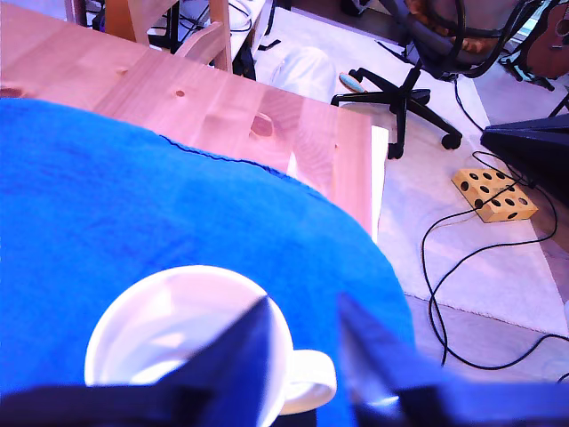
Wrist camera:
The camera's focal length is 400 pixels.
Query: Taking depth into account, what's the distance between the point at <508, 358> and the point at <295, 322>? Reply in plain English.
Result: approx 47 inches
Query: distance from the point at <468, 329> to the point at <327, 400>? Reply in plain English.
Result: Just about 46 inches.
Query: Give me the direct distance from the point at <388, 189> to the point at <548, 81>. Reply in plain English.
Result: Close to 78 inches.
Query: Tell me the distance between the camera and the point at <548, 81>. Reply in plain English.
Result: 107 inches from the camera.
Query: In terms of distance to the camera, which is greater: the point at <508, 358> or the point at <327, 400>? Reply in plain English.
Result: The point at <508, 358> is more distant.
Query: Checking: how far is the point at <388, 189> from my camera right now? Reply in plain English.
Result: About 62 inches from the camera.
Query: What's the depth to the point at <468, 329>? Reply in plain English.
Result: Around 48 inches.
